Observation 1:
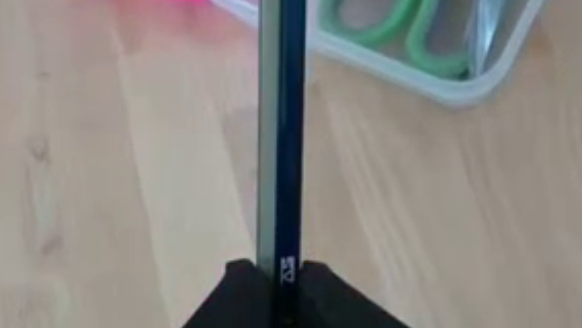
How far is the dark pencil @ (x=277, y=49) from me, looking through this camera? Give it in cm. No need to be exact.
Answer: approx. 9cm
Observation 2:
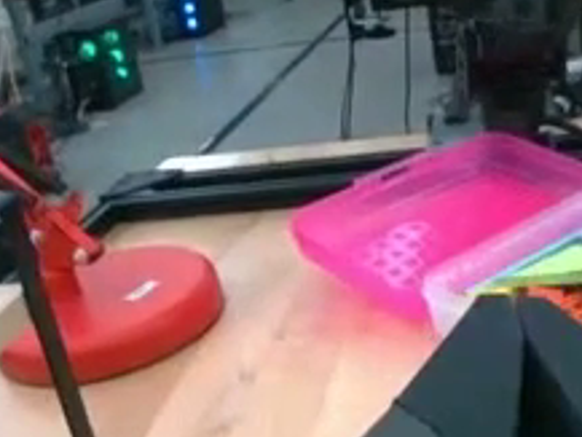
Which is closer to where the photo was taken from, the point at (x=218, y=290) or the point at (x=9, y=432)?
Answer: the point at (x=9, y=432)
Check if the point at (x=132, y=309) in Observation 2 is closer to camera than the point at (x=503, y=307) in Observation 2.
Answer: no
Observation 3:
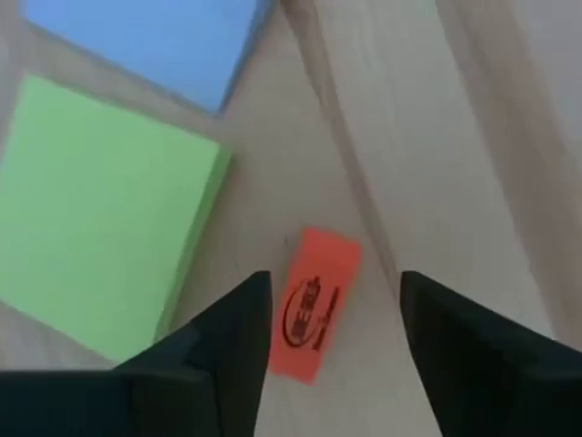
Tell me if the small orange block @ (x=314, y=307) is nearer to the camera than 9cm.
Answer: no
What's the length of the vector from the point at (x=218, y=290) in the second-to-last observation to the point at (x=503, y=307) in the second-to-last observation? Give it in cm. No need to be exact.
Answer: approx. 51cm
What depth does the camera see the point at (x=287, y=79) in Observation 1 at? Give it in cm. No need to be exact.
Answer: approx. 10cm
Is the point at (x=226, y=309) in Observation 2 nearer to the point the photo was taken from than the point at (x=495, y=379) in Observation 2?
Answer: no
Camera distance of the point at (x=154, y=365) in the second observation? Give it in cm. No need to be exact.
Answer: approx. 56cm
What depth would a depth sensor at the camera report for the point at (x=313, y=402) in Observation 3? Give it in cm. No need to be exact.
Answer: approx. 13cm
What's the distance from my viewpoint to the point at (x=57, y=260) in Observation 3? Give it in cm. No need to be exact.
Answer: approx. 13cm
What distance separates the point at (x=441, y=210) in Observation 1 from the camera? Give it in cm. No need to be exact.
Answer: approx. 27cm
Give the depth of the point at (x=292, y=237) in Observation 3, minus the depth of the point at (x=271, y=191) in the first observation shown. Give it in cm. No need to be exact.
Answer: 3cm
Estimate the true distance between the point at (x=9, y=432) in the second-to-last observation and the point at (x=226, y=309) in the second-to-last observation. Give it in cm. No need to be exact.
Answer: approx. 15cm
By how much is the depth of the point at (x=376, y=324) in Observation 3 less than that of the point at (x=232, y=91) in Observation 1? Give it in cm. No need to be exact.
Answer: 18cm
